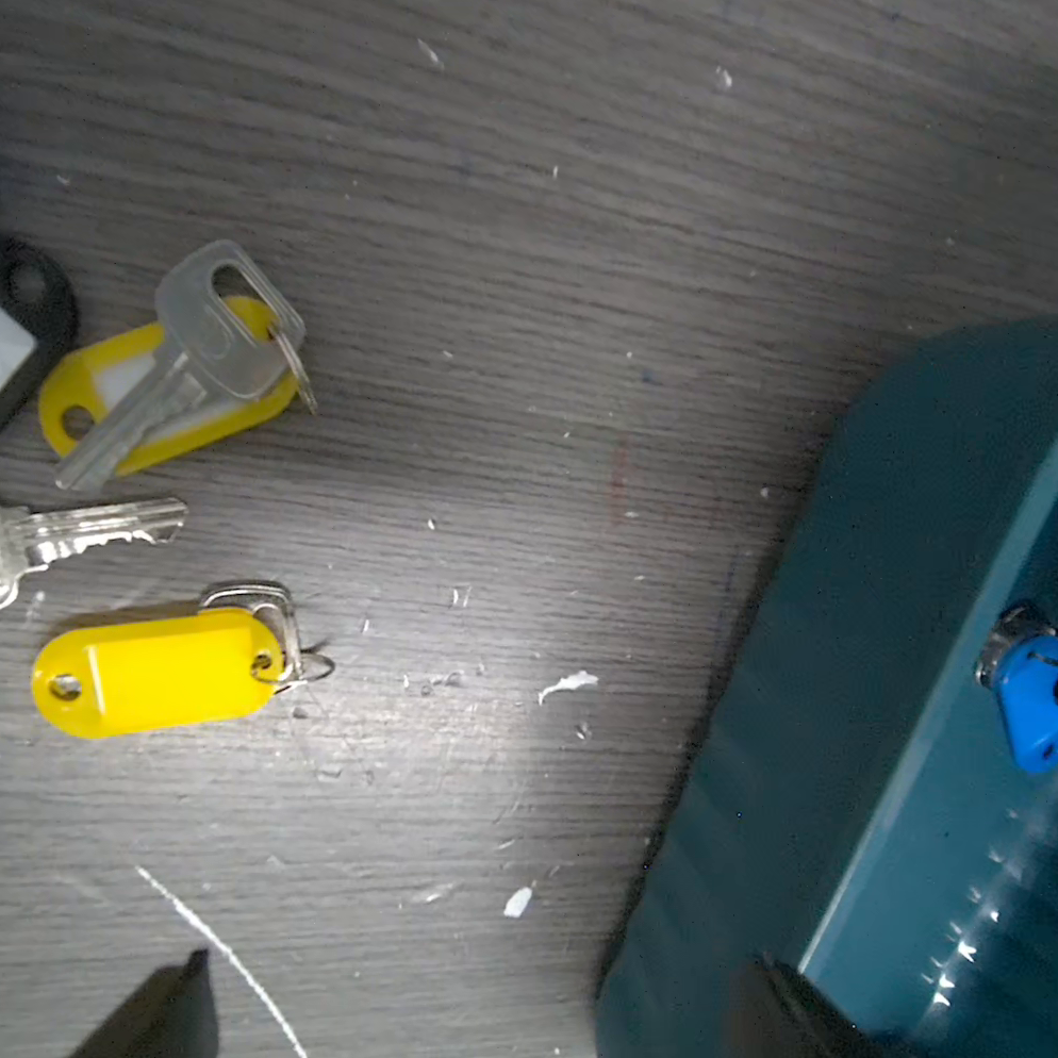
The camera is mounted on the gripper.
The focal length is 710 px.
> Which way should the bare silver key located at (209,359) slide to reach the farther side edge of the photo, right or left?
right
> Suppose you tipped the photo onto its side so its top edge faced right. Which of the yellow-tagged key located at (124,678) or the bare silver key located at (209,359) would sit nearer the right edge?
the bare silver key
